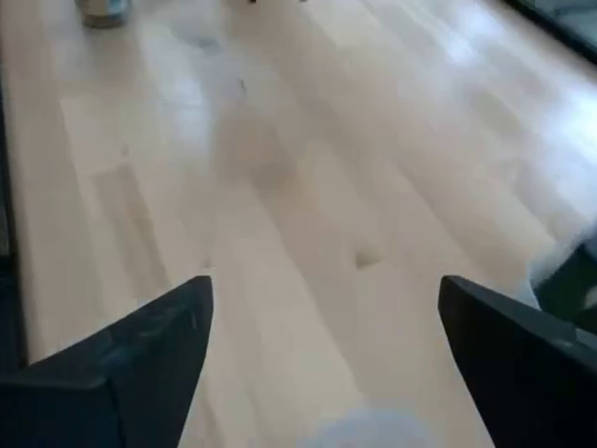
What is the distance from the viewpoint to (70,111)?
0.39 m

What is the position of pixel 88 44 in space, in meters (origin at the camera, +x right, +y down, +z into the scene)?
(-0.240, -0.206, 0.457)

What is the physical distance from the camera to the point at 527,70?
50.7 centimetres

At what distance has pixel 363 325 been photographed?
29.5 cm

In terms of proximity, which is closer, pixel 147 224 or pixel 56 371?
pixel 56 371

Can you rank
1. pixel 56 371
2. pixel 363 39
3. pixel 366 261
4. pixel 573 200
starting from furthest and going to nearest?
pixel 363 39 > pixel 573 200 > pixel 366 261 > pixel 56 371

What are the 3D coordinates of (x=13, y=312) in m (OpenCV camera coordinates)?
(-0.195, 0.061, 0.272)

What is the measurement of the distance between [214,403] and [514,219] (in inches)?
11.65

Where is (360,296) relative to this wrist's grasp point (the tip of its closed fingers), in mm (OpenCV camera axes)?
(37, 36, 199)

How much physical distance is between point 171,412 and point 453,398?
256 millimetres

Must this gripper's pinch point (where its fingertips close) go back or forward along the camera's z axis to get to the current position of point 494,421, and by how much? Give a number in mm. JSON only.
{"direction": "back", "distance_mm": 27}

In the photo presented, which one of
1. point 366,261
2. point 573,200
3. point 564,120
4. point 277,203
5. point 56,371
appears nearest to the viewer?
point 56,371

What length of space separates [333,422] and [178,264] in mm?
158

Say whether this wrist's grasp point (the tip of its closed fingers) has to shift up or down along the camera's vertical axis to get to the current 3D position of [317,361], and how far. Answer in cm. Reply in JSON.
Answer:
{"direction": "down", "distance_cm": 7.5}

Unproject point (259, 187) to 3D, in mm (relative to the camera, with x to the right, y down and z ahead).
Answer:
(-35, -33, 360)

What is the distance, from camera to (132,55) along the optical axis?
452 mm

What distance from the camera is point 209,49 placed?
47.1 cm

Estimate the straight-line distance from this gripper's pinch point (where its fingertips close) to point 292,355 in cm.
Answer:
18.4

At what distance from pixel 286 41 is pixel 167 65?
0.482 ft

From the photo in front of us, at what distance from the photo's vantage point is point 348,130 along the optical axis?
41.2 cm

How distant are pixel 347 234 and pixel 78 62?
0.35 meters

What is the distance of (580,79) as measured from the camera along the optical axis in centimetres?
50.6

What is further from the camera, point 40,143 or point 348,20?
point 348,20

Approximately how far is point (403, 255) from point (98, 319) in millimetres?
235

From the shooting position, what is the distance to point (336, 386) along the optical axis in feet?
0.88

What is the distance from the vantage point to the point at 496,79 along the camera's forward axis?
1.607 ft

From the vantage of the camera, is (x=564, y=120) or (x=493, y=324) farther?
(x=564, y=120)
